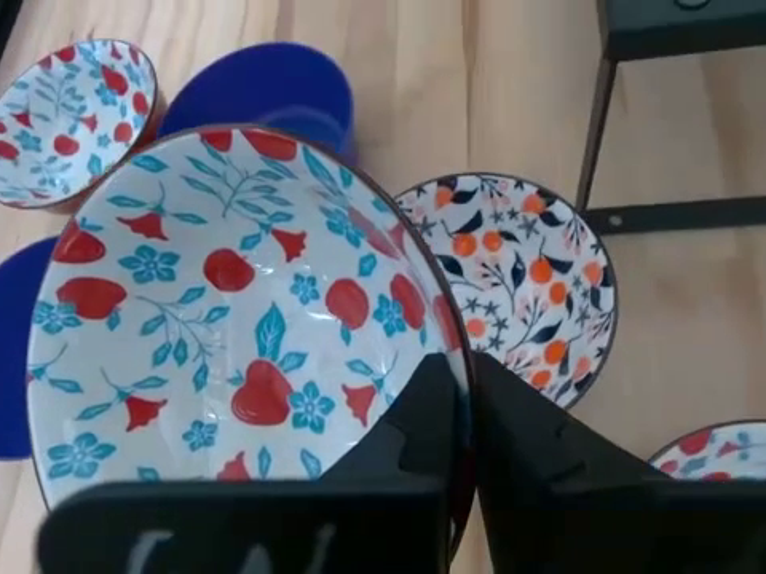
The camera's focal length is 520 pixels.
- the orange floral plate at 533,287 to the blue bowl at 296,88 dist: 7.7 inches
